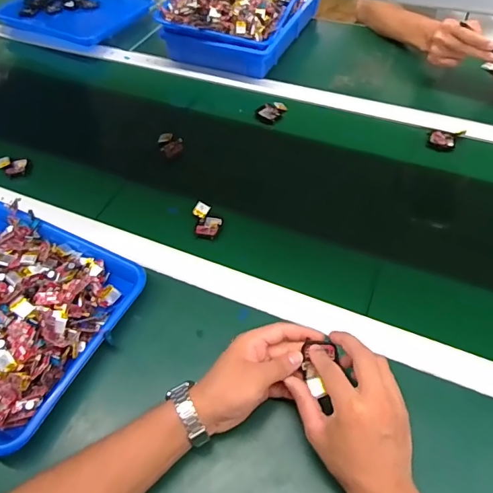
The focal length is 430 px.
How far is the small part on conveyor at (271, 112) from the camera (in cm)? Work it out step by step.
Edges: (255, 110), (287, 110)
Physical size ≈ 6.0 cm
Apparent size = 287 - 255 = 32 px
Distance from the camera = focal length · physical size / apparent size = 430 · 6.0 / 32 = 80.6 cm
